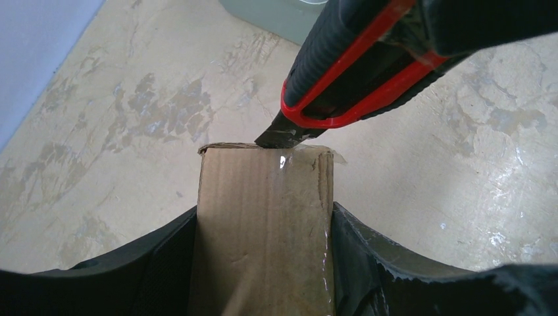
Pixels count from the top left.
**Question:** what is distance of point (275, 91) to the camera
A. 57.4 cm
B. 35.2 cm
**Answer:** B.

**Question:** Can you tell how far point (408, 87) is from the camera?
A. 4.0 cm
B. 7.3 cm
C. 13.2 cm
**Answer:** B.

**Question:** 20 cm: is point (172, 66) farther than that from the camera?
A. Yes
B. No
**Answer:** A.

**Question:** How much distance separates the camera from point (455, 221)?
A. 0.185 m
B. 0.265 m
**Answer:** B.

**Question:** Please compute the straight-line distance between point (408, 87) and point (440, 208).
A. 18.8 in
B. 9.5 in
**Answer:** B.

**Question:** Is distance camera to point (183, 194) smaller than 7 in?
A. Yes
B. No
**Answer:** B.

